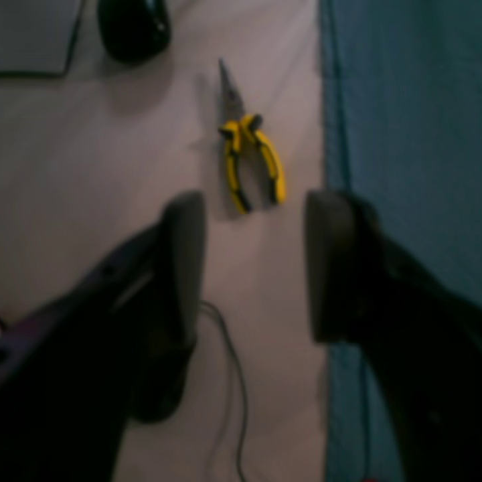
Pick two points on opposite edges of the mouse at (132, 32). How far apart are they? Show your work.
Actual size ~ 7.4 cm
Endpoints: (100, 32), (171, 32)
Size in pixels = 171 - 100 = 71 px
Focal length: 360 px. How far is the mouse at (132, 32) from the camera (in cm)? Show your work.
Distance from the camera = focal length * actual size / size in pixels = 360 * 7.4 / 71 = 37.5 cm
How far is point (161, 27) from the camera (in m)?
0.377
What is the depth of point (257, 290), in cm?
35.4
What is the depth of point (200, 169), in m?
0.378
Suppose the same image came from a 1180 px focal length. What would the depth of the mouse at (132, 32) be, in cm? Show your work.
Distance from the camera = focal length * actual size / size in pixels = 1180 * 7.4 / 71 = 123.0 cm
